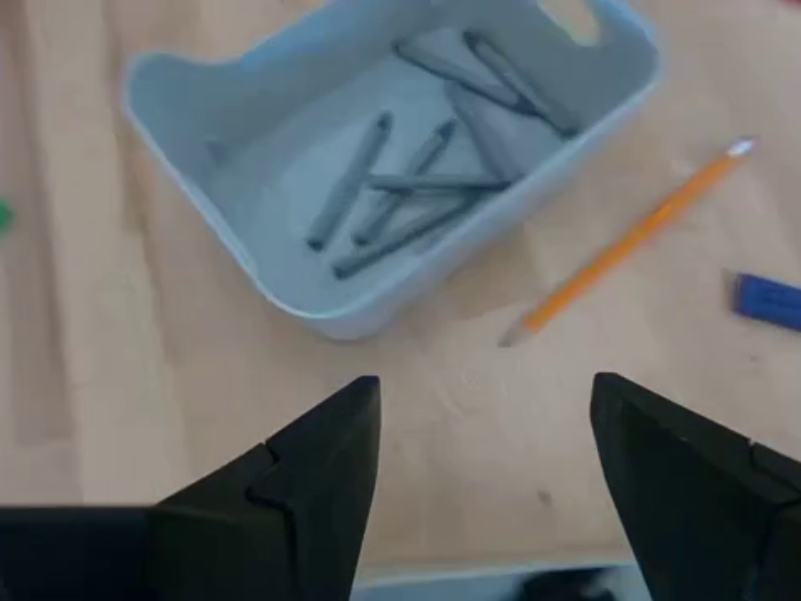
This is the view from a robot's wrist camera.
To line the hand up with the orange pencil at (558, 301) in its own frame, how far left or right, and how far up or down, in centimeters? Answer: You'd move 5.3 centimeters to the right and 4.0 centimeters down.
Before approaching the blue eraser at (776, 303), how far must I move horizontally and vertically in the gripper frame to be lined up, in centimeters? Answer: The alignment correction needed for the blue eraser at (776, 303) in the gripper frame is 16.7 centimeters to the right and 4.1 centimeters down.
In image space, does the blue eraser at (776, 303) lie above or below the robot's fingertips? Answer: The blue eraser at (776, 303) appears above the robot's fingertips in the image.
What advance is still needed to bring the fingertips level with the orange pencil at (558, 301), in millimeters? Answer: Roughly 161 millimeters ahead of the tips.
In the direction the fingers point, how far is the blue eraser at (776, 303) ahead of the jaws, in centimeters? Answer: About 16.3 centimeters.
